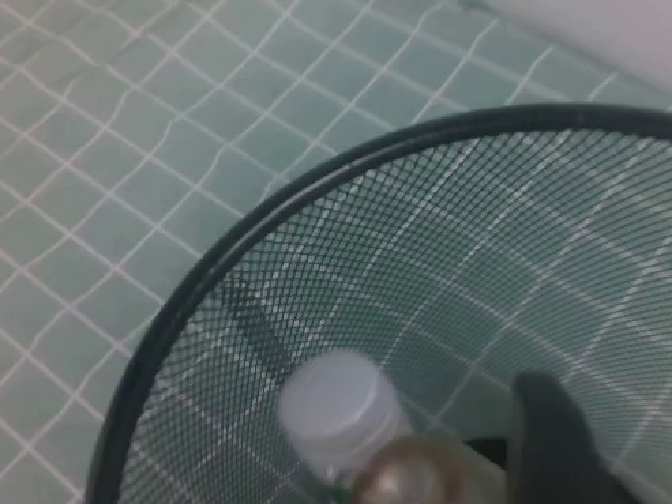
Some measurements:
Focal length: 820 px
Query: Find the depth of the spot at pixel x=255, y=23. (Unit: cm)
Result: Maybe 65.0 cm.
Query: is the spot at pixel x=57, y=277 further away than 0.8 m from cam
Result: no
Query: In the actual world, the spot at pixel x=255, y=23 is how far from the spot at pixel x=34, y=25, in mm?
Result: That's roughly 184 mm.
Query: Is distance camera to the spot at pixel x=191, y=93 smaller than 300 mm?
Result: no
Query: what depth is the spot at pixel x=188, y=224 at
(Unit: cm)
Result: It's 57.2 cm away.
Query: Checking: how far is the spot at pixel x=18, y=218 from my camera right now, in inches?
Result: 23.4 in.
